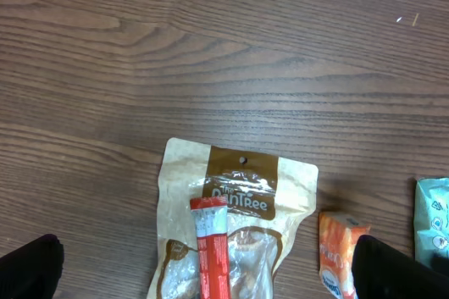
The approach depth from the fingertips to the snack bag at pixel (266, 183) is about 15.5 centimetres.
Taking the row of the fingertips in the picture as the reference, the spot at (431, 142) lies above it.
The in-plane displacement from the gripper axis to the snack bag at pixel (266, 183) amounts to 6.0 centimetres to the right and 7.1 centimetres down.
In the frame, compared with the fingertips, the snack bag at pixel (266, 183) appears higher.
